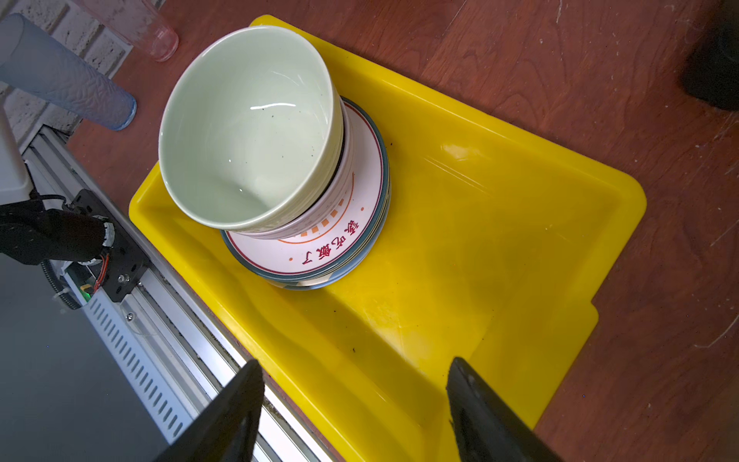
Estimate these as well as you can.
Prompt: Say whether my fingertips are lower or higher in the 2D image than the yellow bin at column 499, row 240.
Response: Lower

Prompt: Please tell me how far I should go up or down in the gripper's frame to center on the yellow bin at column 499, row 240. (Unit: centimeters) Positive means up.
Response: -4.0

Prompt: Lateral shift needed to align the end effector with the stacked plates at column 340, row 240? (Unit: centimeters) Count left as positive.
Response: 1.2

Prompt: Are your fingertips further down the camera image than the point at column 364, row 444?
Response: No

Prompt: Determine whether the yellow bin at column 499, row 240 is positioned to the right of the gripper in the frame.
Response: Yes

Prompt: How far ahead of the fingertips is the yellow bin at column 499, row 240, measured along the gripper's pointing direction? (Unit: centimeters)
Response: 16.0

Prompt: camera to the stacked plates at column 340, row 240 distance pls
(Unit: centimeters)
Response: 26.0

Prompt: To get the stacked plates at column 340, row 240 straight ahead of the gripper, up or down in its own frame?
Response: down

